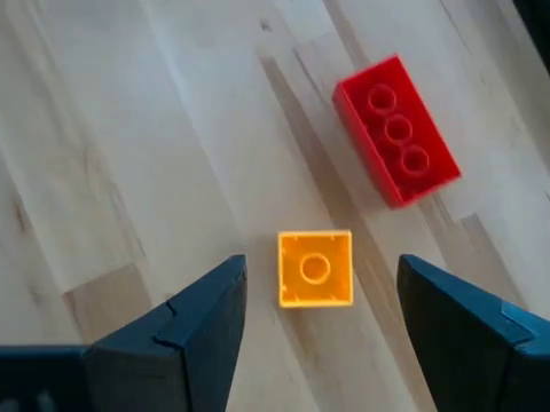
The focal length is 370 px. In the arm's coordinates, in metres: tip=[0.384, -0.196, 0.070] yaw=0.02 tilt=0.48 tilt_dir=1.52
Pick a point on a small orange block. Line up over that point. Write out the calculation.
Small orange block: at (315, 269)
Where the gripper would land: (311, 264)
Error right in the picture ≈ 0.002 m
Error up in the picture ≈ -0.002 m
Picture right, in the arm's axes = (cos(yaw), sin(yaw)) = (cos(0.02), sin(0.02)) = (1.000, 0.020)
Picture up, in the arm's axes = (-sin(yaw), cos(yaw)) = (-0.020, 1.000)
Move = error right · picture right + error up · picture up = 0.002 · (1.000, 0.020) + (-0.002) · (-0.020, 1.000) = (0.002, -0.002) m
Goal = tip + move = (0.384, -0.196) + (0.002, -0.002) = (0.386, -0.198) m
Distance to move = √(0.002² + (-0.002)²) = 0.003 m
Lined up before moving (within 0.02 m)? 0.003 < 0.02, so yes
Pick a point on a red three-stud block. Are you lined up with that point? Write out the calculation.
Red three-stud block: at (398, 128)
Where the gripper would land: (311, 264)
Error right in the picture ≈ 0.040 m
Error up in the picture ≈ 0.061 m
Picture right, in the arm's axes = (cos(yaw), sin(yaw)) = (cos(0.02), sin(0.02)) = (1.000, 0.020)
Picture up, in the arm's axes = (-sin(yaw), cos(yaw)) = (-0.020, 1.000)
Move = error right · picture right + error up · picture up = 0.040 · (1.000, 0.020) + 0.061 · (-0.020, 1.000) = (0.039, 0.062) m
Goal = tip + move = (0.384, -0.196) + (0.039, 0.062) = (0.423, -0.134) m
Distance to move = √(0.039² + 0.062²) = 0.073 m
Lined up (within 0.02 m)? 0.073 ≥ 0.02, so no
